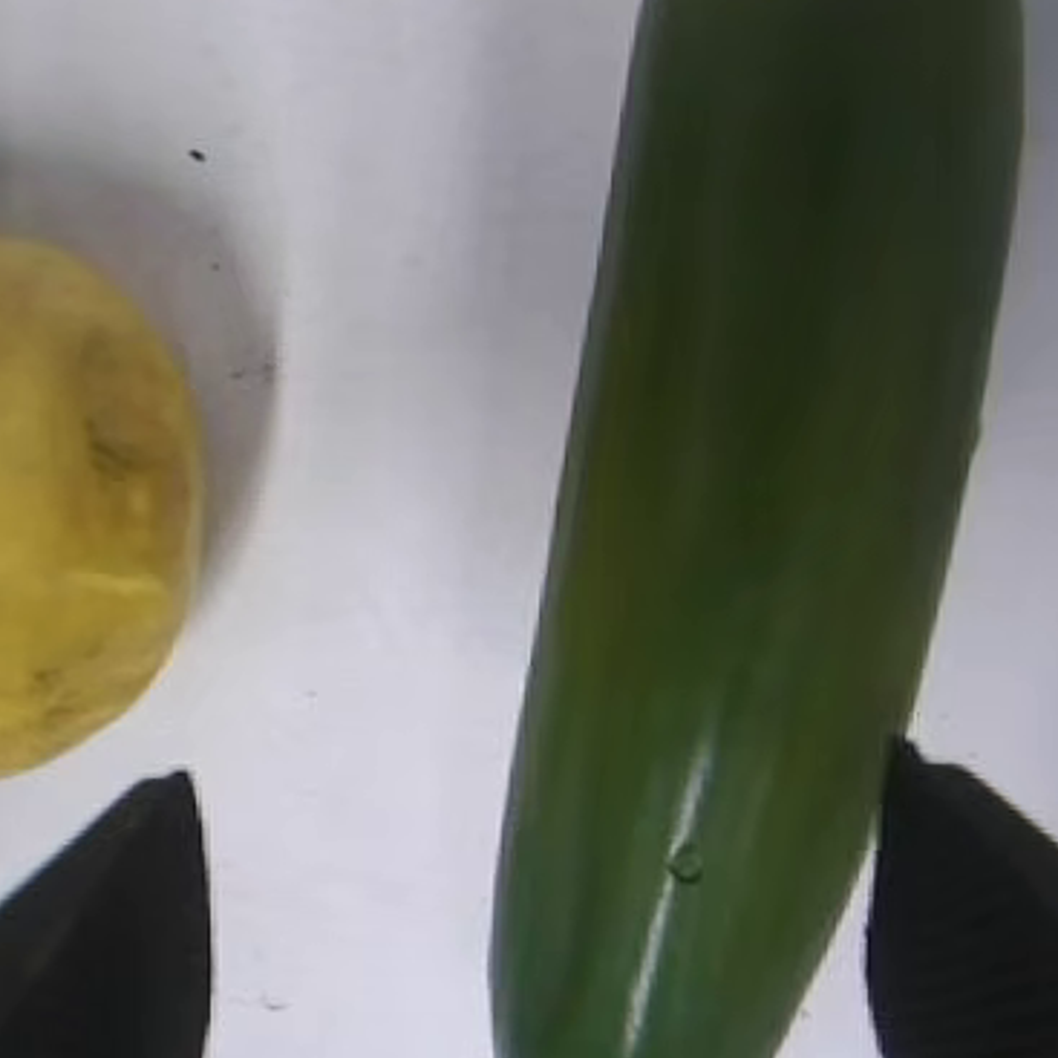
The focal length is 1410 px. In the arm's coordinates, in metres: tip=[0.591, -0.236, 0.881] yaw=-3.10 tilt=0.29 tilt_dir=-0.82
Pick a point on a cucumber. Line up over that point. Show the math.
Cucumber: at (765, 534)
Spot straight below the gripper: (607, 703)
Offset right in the picture ≈ 0.017 m
Offset up in the picture ≈ 0.020 m
Picture right, in the arm's axes = (cos(yaw), sin(yaw)) = (cos(-3.10), sin(-3.10)) = (-0.999, -0.042)
Picture up, in the arm's axes = (-sin(yaw), cos(yaw)) = (0.042, -0.999)
Move = offset right · picture right + offset up · picture up = 0.017 · (-0.999, -0.042) + 0.020 · (0.042, -0.999) = (-0.016, -0.021) m
Target = tip + move = (0.591, -0.236) + (-0.016, -0.021) = (0.575, -0.257) m
Distance to move = √((-0.016)² + (-0.021)²) = 0.026 m
Lined up to begin with (within 0.02 m)? 0.026 ≥ 0.02, so no
